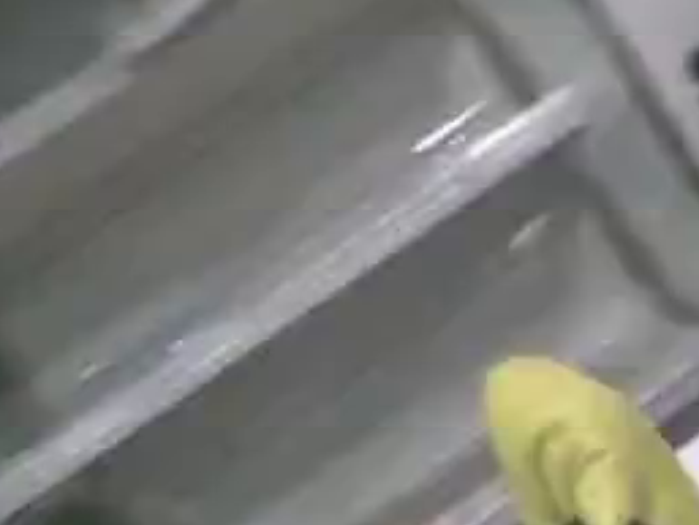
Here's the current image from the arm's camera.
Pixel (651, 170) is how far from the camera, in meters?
Maybe 1.063 meters.
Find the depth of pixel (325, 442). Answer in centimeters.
It's about 145.9 centimeters away.
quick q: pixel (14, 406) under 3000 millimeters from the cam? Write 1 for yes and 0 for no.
1
